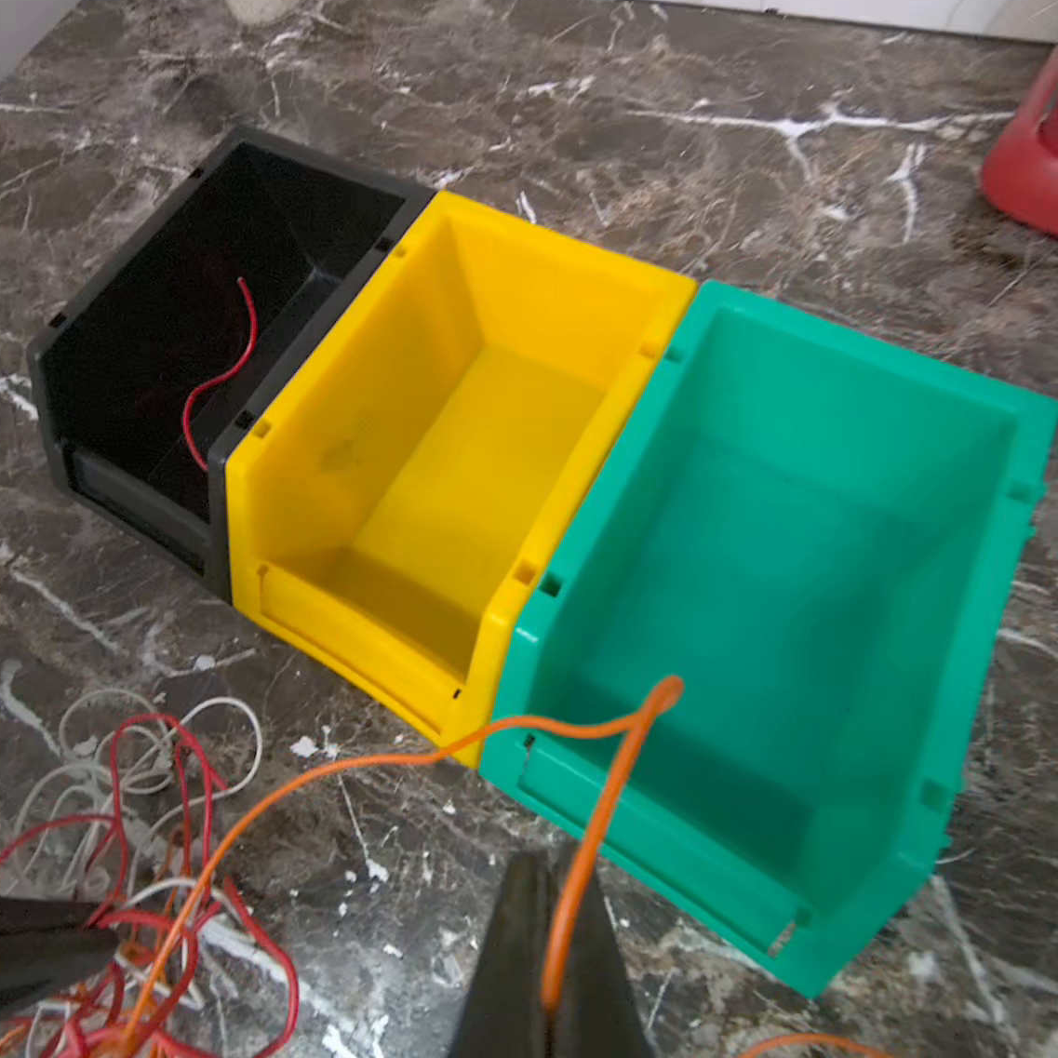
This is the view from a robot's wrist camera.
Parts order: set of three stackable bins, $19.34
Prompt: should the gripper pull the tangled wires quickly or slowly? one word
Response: slowly

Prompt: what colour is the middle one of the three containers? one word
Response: yellow

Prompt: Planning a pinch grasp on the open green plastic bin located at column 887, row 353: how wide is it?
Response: The real-world width of the open green plastic bin located at column 887, row 353 is close to 4.8 in.

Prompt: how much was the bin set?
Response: $19.34

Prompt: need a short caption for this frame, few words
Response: Sorting wires into plastic bins

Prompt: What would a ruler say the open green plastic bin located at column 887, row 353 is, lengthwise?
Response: End to end, the open green plastic bin located at column 887, row 353 spans about 7.1 in.

